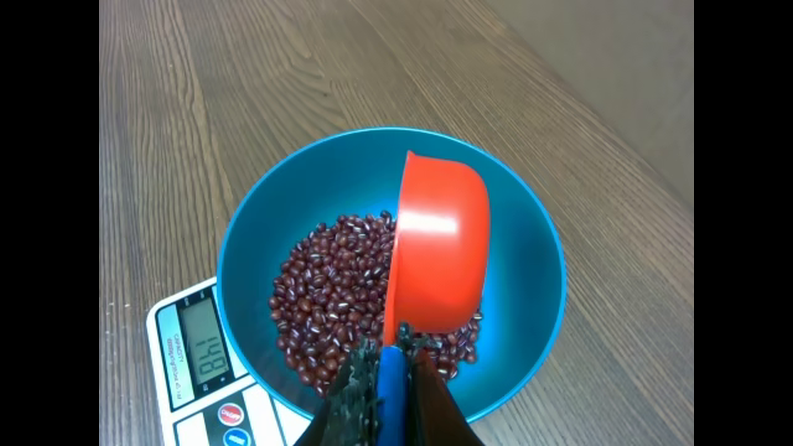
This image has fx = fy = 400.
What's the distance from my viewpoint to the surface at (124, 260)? Roughly 0.299m.
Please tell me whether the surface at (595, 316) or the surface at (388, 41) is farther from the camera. The surface at (388, 41), it's more distant.
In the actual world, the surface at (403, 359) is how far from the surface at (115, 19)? Around 0.576m.
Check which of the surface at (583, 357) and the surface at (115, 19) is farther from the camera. I think the surface at (115, 19).
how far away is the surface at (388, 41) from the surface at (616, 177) Somewhere around 0.295m.
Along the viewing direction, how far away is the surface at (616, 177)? The camera is 0.371m from the surface at (616, 177).
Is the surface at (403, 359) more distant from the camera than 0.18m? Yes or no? no
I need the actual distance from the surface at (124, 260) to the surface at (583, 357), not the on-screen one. Around 0.338m.
